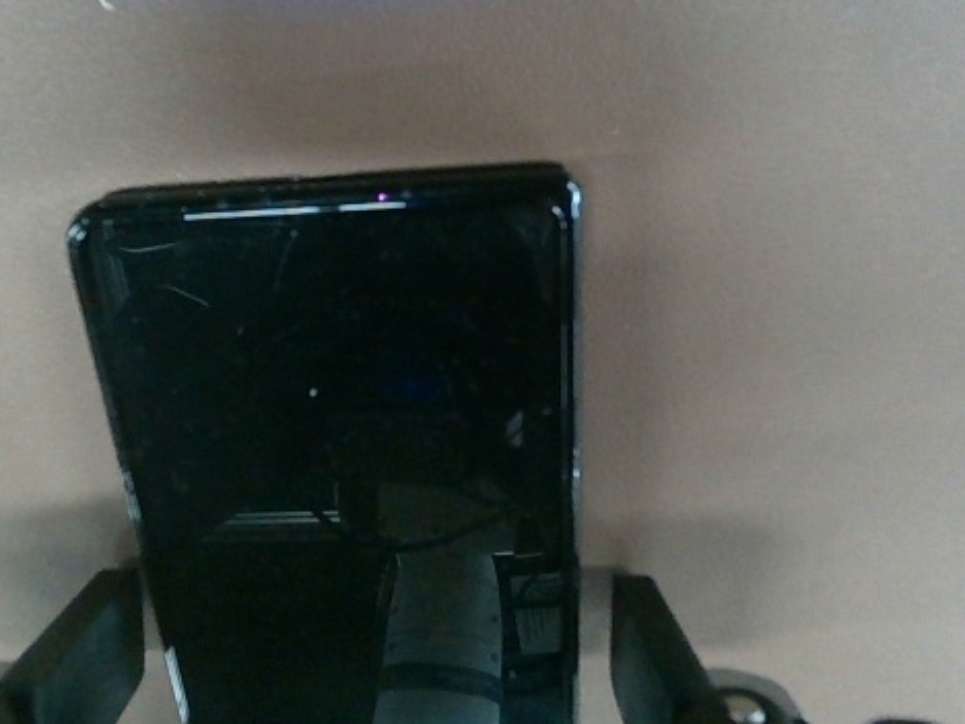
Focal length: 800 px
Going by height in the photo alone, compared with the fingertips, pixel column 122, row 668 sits lower.
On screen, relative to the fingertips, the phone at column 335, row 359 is higher.
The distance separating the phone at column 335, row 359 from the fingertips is 7.1 cm.
